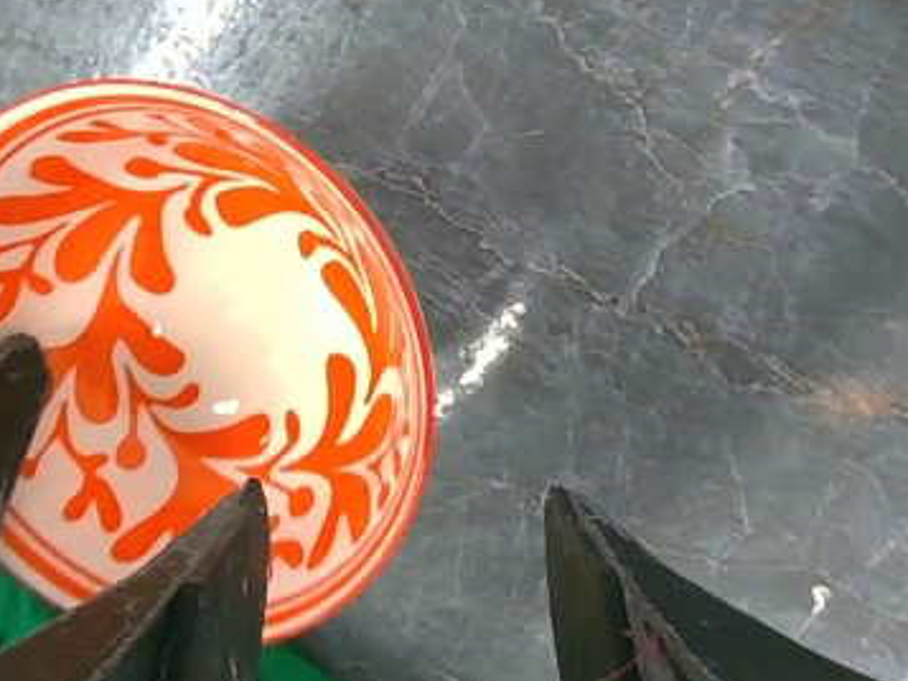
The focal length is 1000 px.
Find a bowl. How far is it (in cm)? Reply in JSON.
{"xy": [214, 298], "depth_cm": 22.6}
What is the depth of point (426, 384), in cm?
17.7
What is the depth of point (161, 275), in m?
0.227
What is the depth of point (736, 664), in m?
0.082
